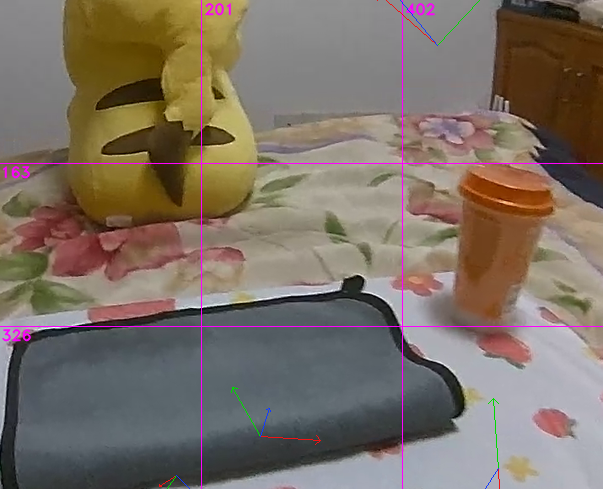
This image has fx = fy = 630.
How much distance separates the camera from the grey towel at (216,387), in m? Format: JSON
{"answer_m": 0.415}
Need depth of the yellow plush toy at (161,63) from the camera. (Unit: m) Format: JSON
{"answer_m": 0.688}
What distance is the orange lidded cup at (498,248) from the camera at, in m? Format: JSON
{"answer_m": 0.499}
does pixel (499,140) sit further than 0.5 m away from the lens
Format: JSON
{"answer": true}
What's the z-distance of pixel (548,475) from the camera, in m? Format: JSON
{"answer_m": 0.374}
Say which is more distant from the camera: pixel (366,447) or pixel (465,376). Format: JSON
{"answer": "pixel (465,376)"}
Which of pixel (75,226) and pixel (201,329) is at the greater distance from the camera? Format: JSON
{"answer": "pixel (75,226)"}
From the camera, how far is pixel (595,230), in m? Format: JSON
{"answer_m": 0.835}
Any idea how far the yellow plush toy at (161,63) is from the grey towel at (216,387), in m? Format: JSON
{"answer_m": 0.423}
